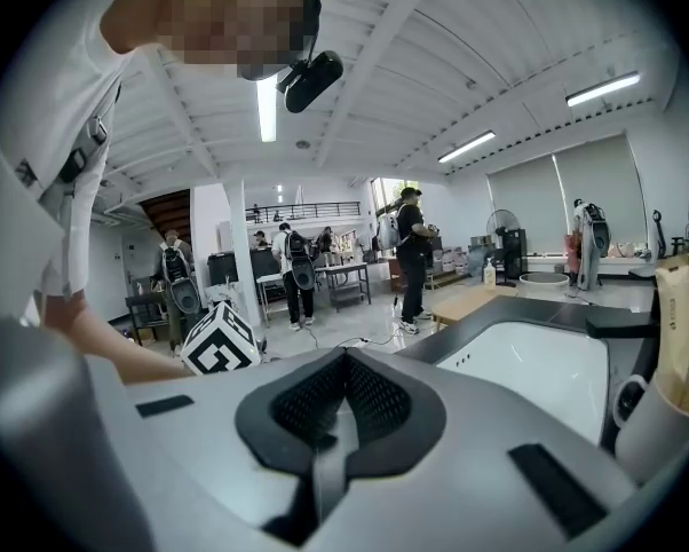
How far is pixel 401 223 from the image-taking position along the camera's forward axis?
176.0 cm

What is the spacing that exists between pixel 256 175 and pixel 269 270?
1.787 meters

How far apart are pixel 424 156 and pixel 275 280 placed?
3633 millimetres

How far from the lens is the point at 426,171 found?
3.774 meters

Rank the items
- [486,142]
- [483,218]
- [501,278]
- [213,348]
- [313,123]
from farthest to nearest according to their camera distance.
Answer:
[483,218] > [501,278] > [486,142] > [313,123] > [213,348]

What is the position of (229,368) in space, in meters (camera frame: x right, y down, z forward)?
(-0.122, 0.099, 0.154)

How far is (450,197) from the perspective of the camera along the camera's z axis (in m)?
4.189

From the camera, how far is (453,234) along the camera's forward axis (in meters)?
4.399

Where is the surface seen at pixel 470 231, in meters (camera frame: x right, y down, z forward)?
(3.408, -1.153, 3.927)

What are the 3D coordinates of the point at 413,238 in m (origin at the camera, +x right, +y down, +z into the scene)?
(0.754, -0.401, 1.770)

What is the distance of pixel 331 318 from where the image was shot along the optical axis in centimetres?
270.8

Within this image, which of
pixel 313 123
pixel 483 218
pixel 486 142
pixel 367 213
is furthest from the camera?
pixel 367 213

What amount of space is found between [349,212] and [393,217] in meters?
3.723

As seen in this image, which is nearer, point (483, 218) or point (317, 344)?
point (317, 344)

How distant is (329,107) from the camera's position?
1.637 meters

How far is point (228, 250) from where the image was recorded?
367.4cm

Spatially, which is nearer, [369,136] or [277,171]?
[369,136]

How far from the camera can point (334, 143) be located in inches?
97.91

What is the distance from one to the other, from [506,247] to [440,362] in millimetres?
3748

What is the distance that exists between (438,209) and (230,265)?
18.242 ft

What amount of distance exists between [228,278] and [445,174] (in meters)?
5.809

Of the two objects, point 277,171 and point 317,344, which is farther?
point 277,171

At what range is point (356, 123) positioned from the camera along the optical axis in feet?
6.581
